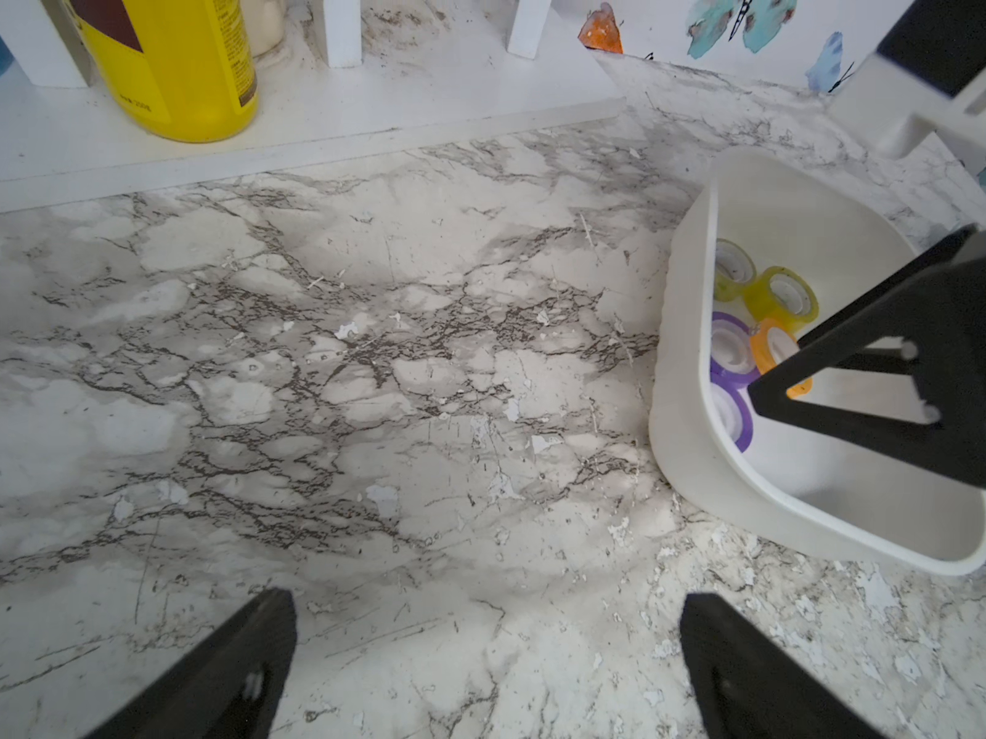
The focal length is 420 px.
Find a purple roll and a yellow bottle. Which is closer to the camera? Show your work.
Purple roll: at (734, 365), depth ≈ 26.9 cm
Yellow bottle: at (171, 52), depth ≈ 19.0 cm
Depths: 19.0 < 26.9
Closer: yellow bottle
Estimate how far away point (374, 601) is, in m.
0.179
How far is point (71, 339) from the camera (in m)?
0.190
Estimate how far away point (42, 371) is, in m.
0.182
